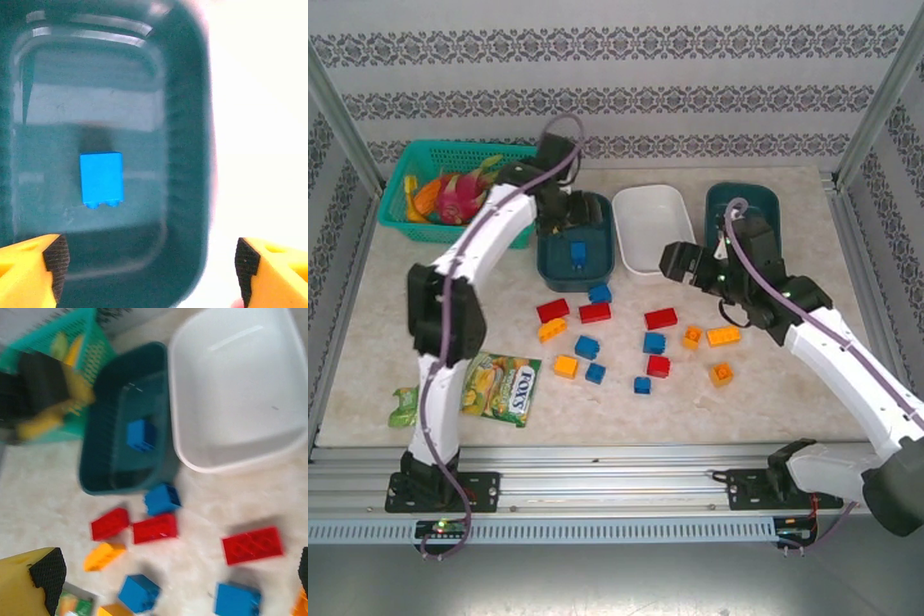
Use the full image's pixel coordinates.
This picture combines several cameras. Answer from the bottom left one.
Question: What planar move lines the claw up with the white tub seen at (243, 385), no forward motion?
Answer: right: 8.9 centimeters, up: 1.7 centimeters

Question: What's the forward offset of the white tub seen at (243, 385) from the fingertips along the tool axis?
Answer: 30.9 centimeters

